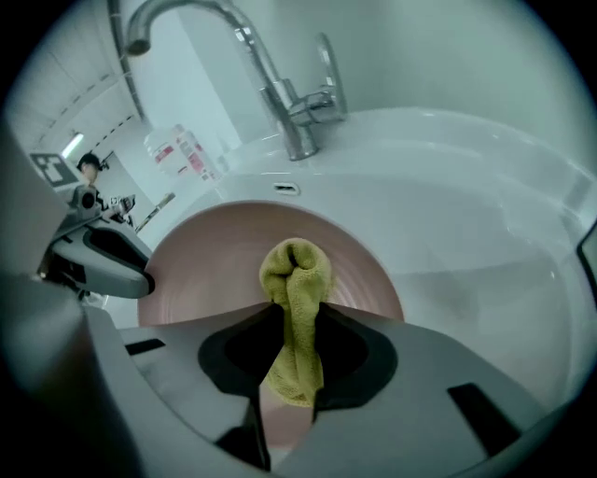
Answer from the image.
(1) Quick one: depth of the yellow cloth at column 296, row 267, in m?
Solution: 0.092 m
(2) depth of the spot at pixel column 301, row 325
[m]
Solution: 0.080 m
(3) Is the camera closer to the spot at pixel column 236, row 151 than to the spot at pixel column 369, row 159? Return a boolean.
Solution: False
